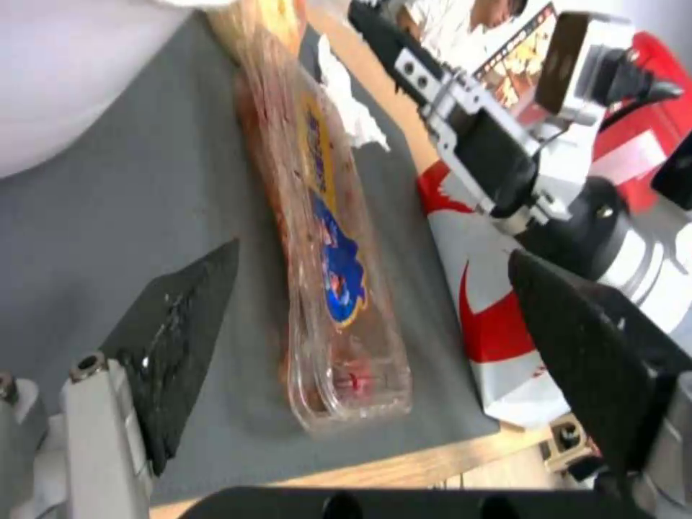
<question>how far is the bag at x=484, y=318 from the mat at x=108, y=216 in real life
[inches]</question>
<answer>About 14.5in.</answer>
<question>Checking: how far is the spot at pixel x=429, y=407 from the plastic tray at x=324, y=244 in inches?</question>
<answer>About 6.4in.</answer>
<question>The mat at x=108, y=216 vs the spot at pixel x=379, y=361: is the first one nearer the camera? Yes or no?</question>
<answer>Yes.</answer>
